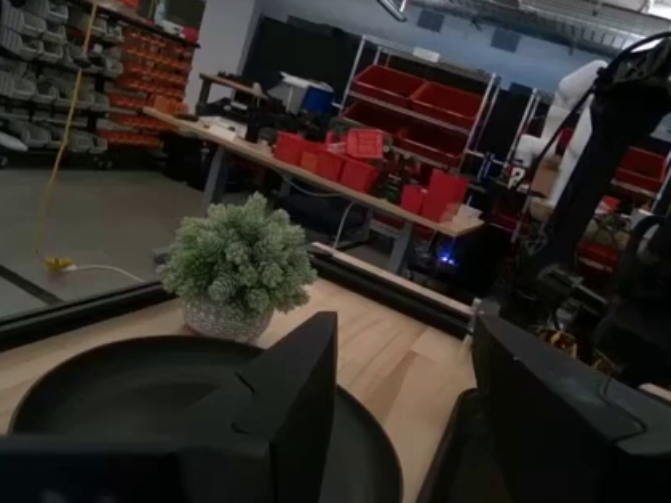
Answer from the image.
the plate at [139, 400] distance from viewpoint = 401 millimetres
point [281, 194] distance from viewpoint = 3651 millimetres
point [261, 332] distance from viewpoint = 548 millimetres
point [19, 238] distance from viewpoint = 2990 millimetres
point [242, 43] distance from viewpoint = 5549 millimetres
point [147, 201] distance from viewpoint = 4350 millimetres
